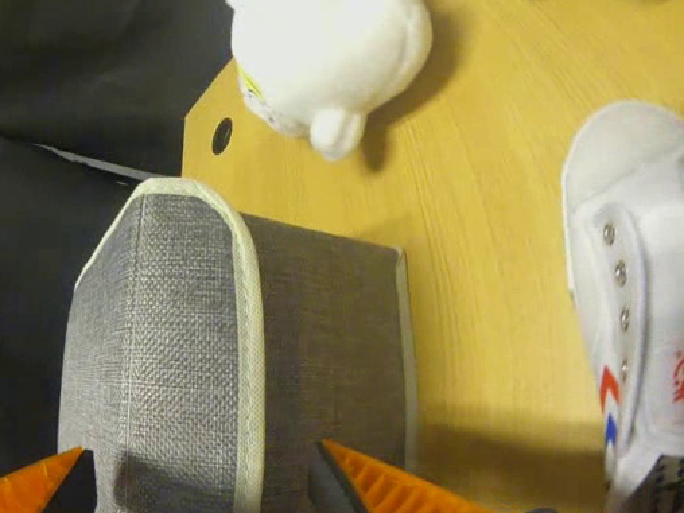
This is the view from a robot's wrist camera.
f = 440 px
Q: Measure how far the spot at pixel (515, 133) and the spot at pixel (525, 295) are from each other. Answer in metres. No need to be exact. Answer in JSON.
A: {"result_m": 0.10}
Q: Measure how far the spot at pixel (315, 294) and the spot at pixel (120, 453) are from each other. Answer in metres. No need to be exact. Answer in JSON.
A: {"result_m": 0.12}
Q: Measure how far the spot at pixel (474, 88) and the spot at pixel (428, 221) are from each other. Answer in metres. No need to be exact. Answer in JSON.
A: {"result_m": 0.10}
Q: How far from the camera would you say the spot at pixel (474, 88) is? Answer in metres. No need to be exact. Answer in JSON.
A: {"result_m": 0.26}
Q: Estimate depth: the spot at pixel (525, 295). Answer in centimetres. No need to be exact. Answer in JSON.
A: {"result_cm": 22}
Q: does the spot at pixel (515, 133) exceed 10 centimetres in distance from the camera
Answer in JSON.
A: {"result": true}
